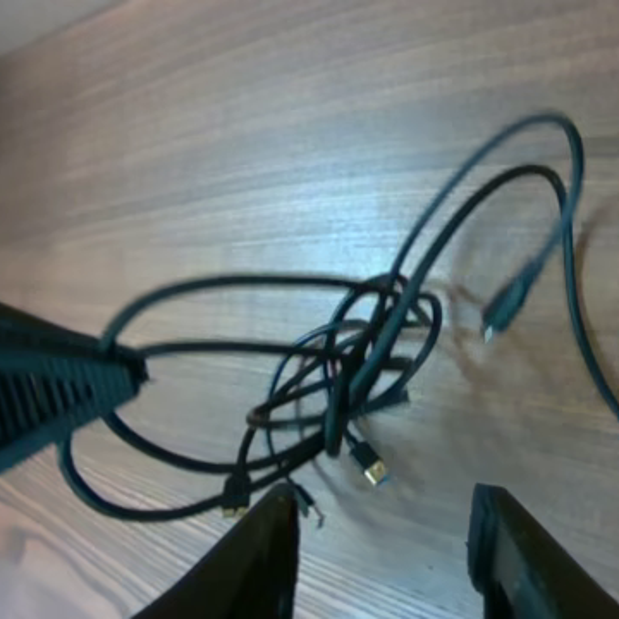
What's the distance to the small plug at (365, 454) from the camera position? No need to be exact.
38 centimetres
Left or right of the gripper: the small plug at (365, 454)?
left
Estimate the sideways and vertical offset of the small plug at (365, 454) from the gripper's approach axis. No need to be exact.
2 centimetres to the left and 18 centimetres down
